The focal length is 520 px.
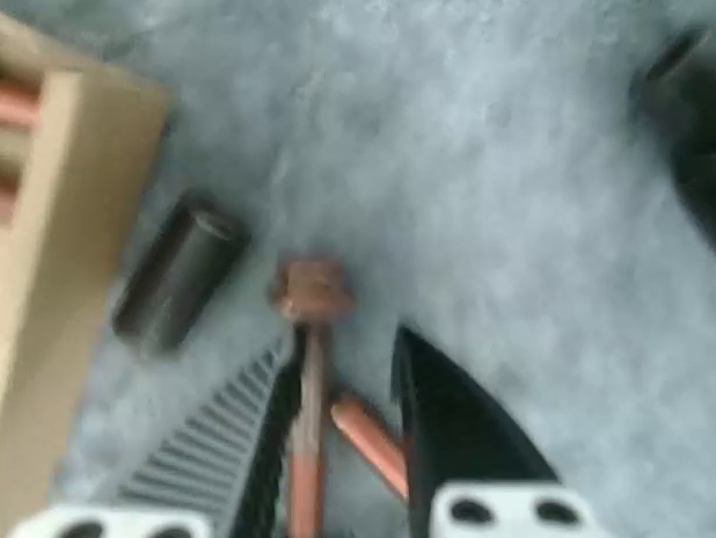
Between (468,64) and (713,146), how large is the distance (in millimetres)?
53

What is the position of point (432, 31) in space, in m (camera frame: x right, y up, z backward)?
(0.016, 0.050, -0.112)

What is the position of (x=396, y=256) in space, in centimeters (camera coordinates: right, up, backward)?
(0.9, 0.3, -12.4)

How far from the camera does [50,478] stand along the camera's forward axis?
0.467 ft

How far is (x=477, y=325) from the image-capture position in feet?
0.415

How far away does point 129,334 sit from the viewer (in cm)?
12.2

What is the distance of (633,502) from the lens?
13.8 centimetres

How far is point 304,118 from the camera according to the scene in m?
0.118

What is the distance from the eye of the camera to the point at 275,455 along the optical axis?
3.90 inches

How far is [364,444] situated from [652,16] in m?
0.113

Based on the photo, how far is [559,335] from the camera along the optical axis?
0.126 metres

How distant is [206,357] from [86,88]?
2.85 inches

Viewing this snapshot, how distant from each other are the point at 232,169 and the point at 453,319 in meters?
0.064

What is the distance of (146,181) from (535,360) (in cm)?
10.4

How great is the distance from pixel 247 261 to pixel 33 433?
2.45 inches

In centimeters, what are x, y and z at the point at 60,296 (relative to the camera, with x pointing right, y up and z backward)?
(-6.1, -0.6, -10.8)

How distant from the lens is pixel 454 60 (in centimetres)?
11.3

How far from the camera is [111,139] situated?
0.339 ft
